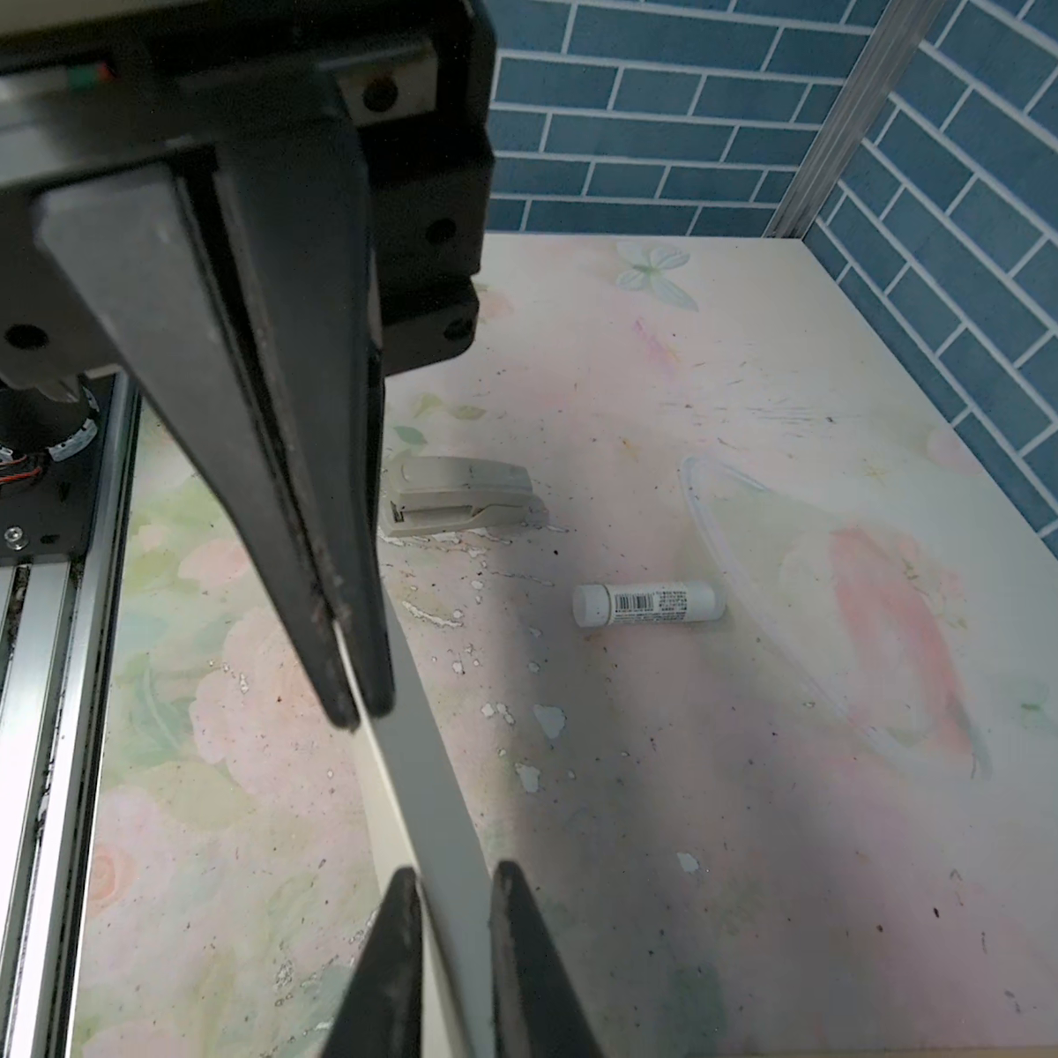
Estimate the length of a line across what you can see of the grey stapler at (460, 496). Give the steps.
Real span ≈ 5.1 cm
Edge pixels: (457, 457), (463, 532)
Span in pixels = √((463 − 457)² + (532 − 457)²) = 75 px
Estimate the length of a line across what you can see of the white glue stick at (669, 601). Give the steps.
Real span ≈ 10.3 cm
Edge pixels: (572, 607), (723, 599)
Span in pixels = √((723 − 572)² + (607 − 599)²) = 151 px
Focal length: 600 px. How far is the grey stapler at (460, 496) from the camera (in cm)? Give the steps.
Depth = focal length × real span ÷ span in pixels = 600 × 5.1 ÷ 75 = 40.8 cm
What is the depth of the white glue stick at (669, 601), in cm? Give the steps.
Depth = focal length × real span ÷ span in pixels = 600 × 10.3 ÷ 151 = 40.9 cm
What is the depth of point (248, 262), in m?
0.083
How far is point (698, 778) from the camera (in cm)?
35.1
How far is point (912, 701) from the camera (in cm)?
39.9
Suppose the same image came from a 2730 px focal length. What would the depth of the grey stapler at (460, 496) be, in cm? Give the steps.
Depth = focal length × real span ÷ span in pixels = 2730 × 5.1 ÷ 75 = 185.6 cm
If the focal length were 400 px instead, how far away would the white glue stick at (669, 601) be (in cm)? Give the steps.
Depth = focal length × real span ÷ span in pixels = 400 × 10.3 ÷ 151 = 27.3 cm
